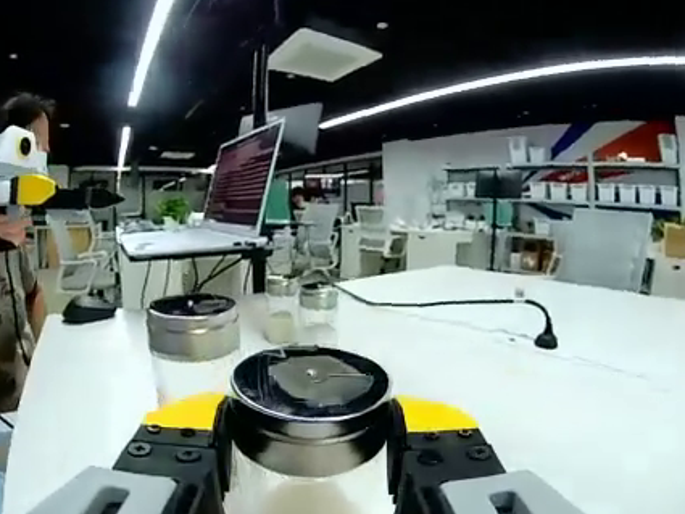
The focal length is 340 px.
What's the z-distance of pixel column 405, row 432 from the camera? 8.0 centimeters
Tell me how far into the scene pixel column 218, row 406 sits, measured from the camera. 9.2 centimeters
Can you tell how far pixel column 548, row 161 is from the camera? 439.0 centimeters
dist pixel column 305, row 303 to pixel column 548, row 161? 537.5 centimeters
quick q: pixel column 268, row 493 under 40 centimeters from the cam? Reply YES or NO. YES
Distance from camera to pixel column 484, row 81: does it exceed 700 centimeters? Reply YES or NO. NO
